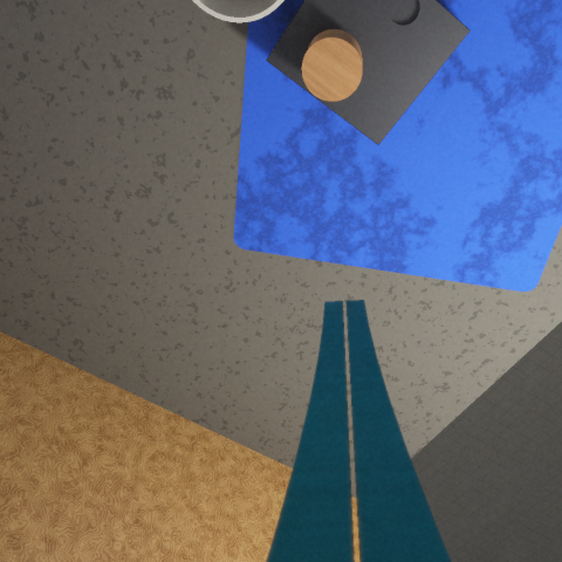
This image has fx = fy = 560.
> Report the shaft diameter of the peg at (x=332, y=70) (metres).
0.042 m
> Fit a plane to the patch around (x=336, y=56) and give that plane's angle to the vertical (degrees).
90 degrees
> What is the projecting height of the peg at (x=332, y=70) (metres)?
0.044 m
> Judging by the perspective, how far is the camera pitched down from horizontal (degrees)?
58 degrees
